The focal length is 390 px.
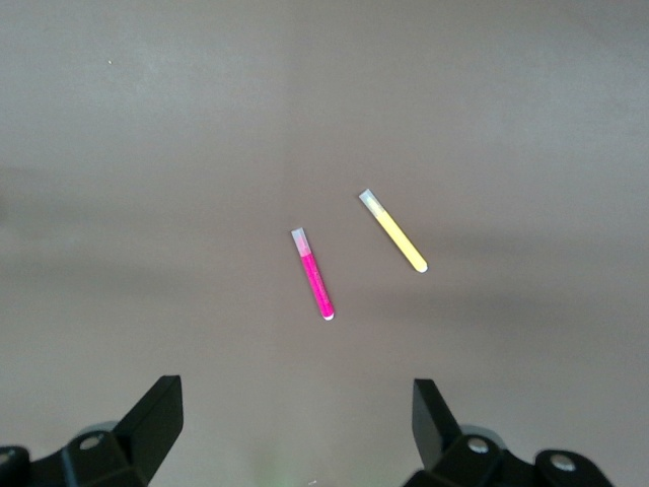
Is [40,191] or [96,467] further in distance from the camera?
[40,191]

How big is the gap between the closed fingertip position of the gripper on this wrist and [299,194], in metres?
0.361

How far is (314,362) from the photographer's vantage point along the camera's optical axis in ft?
1.856

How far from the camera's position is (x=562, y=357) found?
0.557 metres

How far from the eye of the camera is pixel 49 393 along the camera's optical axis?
1.930 feet

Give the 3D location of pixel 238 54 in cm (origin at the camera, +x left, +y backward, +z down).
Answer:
(10.4, -46.0, -22.5)

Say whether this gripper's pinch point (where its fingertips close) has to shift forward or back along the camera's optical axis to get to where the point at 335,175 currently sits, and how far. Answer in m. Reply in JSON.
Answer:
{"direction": "forward", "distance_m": 0.330}

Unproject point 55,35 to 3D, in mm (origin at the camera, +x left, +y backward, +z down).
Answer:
(320, -458, -247)

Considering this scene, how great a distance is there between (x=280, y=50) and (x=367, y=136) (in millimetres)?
143

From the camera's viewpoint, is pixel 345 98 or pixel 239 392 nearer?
pixel 345 98

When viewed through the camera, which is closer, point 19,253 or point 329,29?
point 329,29

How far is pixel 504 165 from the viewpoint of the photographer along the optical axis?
1.600 ft

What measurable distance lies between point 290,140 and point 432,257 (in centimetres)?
23.8

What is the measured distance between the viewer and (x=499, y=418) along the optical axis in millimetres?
586

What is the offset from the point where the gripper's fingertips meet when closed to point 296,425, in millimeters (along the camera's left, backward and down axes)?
(36, -432, 215)

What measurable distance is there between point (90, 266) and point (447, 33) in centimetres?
54.4

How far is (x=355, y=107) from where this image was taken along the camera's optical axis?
18.60 inches

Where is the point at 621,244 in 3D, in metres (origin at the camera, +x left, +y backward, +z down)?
(-0.387, -0.511, -0.001)

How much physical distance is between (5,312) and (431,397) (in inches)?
25.69

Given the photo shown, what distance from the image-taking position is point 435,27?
0.448 meters

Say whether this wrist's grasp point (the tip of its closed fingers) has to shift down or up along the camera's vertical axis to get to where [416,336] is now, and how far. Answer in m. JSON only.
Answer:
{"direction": "down", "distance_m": 0.069}

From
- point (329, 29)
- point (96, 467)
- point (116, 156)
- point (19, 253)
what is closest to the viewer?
point (96, 467)

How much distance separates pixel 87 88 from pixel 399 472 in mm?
698

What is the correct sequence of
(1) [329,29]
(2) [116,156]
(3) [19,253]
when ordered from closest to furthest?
1. (1) [329,29]
2. (2) [116,156]
3. (3) [19,253]

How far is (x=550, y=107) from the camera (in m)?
0.468

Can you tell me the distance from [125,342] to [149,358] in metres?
0.042

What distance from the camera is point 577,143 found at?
18.87 inches
